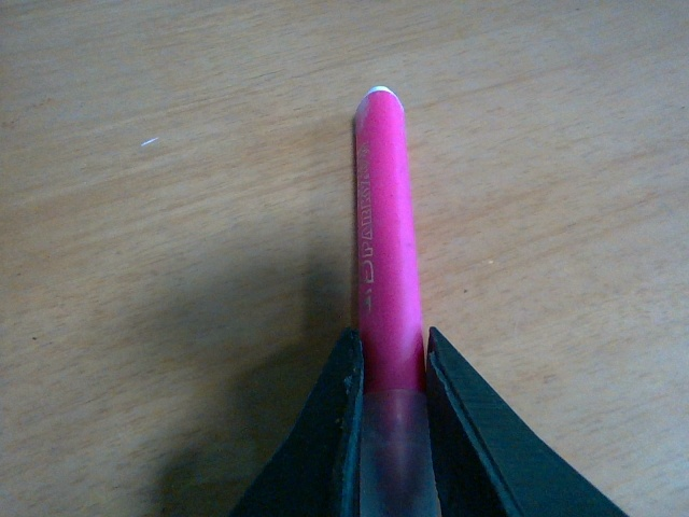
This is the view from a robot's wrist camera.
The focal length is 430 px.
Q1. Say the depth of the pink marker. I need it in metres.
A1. 0.110 m

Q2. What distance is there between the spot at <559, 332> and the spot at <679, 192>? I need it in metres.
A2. 0.071 m

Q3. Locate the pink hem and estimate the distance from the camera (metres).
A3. not in view

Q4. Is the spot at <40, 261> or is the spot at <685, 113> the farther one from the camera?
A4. the spot at <685, 113>

